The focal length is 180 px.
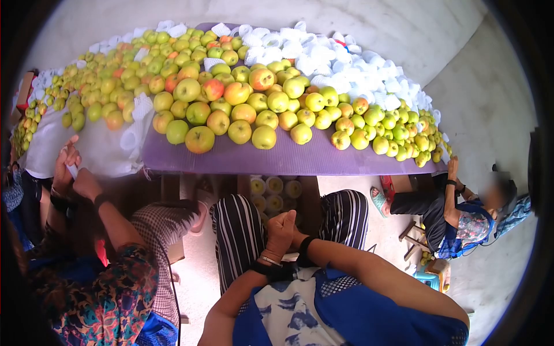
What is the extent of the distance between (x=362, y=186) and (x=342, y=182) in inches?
5.86

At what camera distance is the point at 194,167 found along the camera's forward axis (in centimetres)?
41.8

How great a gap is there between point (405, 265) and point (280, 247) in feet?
4.310

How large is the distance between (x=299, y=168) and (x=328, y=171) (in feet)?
0.319

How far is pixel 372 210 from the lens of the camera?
1.004m

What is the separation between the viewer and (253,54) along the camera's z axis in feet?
1.762

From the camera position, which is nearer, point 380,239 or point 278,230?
point 278,230

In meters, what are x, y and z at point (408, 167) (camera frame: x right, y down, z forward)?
(0.626, -0.020, 0.635)

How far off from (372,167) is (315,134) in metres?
0.251

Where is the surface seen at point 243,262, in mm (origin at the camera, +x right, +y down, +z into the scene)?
(-62, 201, 354)

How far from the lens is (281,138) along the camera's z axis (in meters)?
0.515

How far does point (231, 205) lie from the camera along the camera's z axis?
0.384 m

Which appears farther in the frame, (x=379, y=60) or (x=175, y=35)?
(x=379, y=60)

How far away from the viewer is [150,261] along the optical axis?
25.1 centimetres

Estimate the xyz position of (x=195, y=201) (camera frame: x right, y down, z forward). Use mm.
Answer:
(-334, 132, 723)

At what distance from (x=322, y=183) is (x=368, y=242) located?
497 millimetres

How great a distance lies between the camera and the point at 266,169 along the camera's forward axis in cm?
46.9

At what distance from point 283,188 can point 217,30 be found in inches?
32.04

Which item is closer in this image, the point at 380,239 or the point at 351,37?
the point at 351,37

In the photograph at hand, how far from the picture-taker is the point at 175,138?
1.316ft

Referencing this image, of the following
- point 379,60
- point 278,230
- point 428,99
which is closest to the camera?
point 278,230

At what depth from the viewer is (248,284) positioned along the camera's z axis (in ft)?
1.012

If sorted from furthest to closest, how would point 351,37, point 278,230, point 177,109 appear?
1. point 351,37
2. point 177,109
3. point 278,230
